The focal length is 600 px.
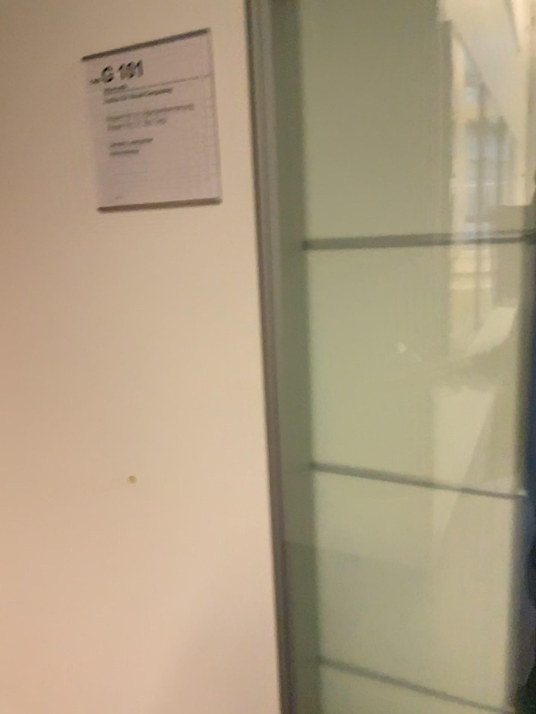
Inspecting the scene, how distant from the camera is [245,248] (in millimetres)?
820

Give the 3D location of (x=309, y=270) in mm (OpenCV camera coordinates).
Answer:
(63, -115, 874)

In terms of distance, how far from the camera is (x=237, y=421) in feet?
2.88

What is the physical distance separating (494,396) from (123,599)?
0.73 metres

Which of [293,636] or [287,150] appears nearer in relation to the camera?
[287,150]

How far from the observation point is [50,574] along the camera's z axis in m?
1.13

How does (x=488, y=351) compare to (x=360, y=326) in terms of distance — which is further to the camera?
(x=360, y=326)

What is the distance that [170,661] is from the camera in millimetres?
1039

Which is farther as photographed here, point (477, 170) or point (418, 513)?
point (418, 513)

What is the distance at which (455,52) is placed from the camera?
0.75 m

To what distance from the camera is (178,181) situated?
0.84m

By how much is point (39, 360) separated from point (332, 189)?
1.89 feet

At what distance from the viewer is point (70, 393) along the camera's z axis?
1017mm

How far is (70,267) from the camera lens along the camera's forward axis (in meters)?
0.96

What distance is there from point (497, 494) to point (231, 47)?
0.70 m

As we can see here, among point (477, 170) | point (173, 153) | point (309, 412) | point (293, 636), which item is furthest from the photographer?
point (293, 636)

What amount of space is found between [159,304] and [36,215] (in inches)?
10.7

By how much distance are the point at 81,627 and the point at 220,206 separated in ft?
2.72

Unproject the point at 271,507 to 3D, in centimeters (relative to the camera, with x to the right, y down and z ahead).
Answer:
(1, 23, 88)

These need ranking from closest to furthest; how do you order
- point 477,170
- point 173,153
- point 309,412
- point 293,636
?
point 477,170
point 173,153
point 309,412
point 293,636

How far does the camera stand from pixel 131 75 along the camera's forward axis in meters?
0.83

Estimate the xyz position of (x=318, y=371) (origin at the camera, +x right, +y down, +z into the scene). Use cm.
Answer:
(8, 3, 88)

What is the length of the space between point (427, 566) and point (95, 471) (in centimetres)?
57
